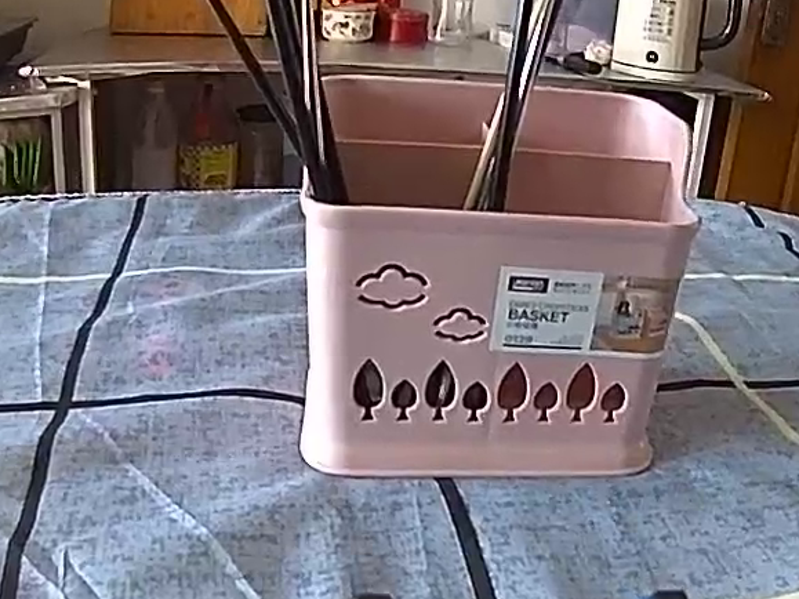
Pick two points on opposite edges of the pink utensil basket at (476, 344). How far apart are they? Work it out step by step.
Physical span ≈ 13.9 cm
Edge pixels: (308, 276), (682, 276)
Span in the image = 682 - 308 = 374 px
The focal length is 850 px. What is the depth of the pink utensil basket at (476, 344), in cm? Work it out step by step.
Distance = focal length × physical span / span in the image = 850 × 13.9 / 374 = 31.6 cm
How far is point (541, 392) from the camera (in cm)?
33.8
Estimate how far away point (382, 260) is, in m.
0.296
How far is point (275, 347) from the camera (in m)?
0.408
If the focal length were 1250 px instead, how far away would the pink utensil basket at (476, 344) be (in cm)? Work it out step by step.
Distance = focal length × physical span / span in the image = 1250 × 13.9 / 374 = 46.5 cm
